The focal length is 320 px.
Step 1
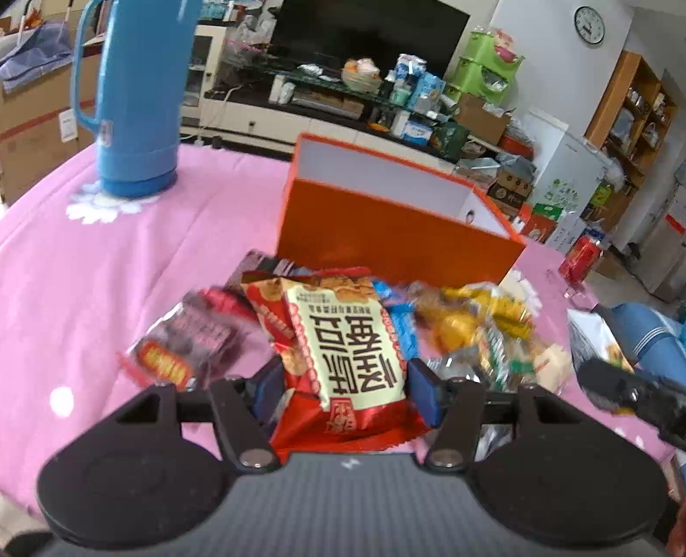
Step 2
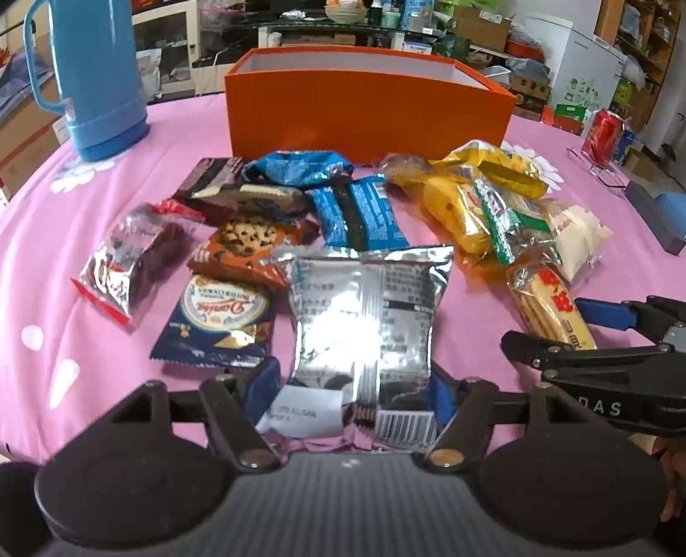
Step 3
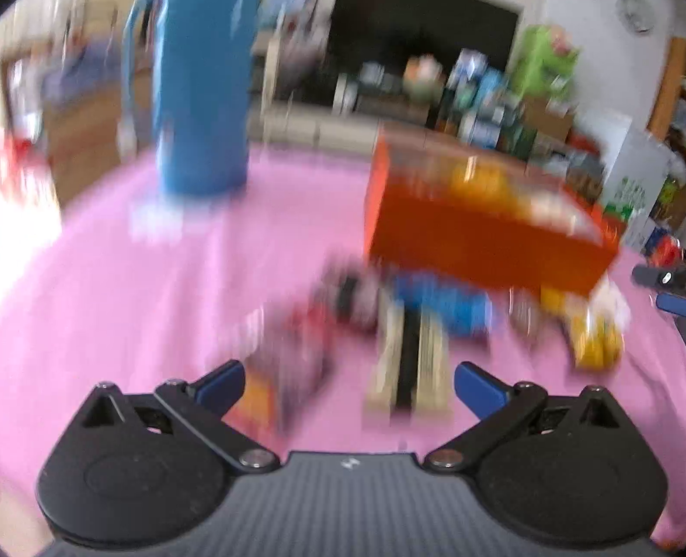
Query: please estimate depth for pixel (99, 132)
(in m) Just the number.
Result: 0.89
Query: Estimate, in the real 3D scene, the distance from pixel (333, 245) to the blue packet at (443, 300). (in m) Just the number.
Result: 0.15
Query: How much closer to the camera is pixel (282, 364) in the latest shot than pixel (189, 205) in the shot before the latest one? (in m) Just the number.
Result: 0.04
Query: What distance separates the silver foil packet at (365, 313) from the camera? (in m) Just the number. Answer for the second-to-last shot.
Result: 0.14
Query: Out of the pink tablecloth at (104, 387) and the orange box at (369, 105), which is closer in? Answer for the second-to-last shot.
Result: pink tablecloth
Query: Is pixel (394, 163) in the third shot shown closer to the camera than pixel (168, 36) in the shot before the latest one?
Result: yep
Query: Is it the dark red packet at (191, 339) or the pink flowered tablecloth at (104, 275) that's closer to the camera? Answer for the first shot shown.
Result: dark red packet
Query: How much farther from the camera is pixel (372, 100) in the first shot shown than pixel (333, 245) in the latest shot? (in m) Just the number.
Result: 1.14
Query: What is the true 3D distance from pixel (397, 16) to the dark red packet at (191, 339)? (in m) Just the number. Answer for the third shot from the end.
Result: 1.92
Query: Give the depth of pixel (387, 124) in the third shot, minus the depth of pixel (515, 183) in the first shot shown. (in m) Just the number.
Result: -0.23
